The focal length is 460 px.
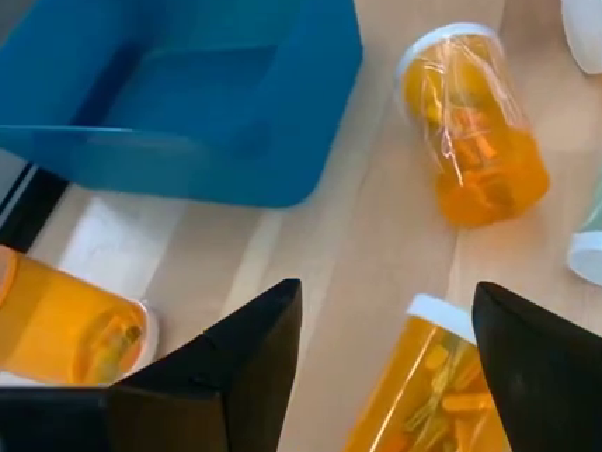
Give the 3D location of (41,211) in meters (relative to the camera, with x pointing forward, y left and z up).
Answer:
(0.292, 0.156, 0.009)

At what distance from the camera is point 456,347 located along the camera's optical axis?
11.7 cm

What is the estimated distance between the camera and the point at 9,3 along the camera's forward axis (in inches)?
120.33

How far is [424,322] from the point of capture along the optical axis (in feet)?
0.409

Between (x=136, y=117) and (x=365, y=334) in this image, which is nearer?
(x=365, y=334)

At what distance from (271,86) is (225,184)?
0.056m

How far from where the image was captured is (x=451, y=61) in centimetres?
16.5

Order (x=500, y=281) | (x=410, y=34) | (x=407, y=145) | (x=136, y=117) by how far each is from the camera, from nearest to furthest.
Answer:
(x=500, y=281), (x=407, y=145), (x=410, y=34), (x=136, y=117)

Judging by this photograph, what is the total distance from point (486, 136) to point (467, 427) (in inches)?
3.70

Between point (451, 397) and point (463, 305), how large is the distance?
0.181ft

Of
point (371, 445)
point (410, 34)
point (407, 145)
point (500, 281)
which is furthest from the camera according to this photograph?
point (410, 34)

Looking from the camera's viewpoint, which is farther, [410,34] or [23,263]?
[410,34]

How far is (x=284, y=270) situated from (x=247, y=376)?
5.34 inches

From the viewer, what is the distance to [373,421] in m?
0.123

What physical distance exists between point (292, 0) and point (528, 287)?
0.192 m

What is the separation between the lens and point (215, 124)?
0.269 metres

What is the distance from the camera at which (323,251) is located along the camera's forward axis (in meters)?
0.200

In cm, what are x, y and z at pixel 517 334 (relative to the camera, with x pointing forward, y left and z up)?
(7.9, -4.0, -2.0)

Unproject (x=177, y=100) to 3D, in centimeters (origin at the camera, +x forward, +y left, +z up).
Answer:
(29.2, 7.6, 7.8)

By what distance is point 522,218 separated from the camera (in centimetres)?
16.9

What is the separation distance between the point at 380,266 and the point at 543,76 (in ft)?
0.376

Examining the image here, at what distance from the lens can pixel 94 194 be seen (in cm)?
28.7
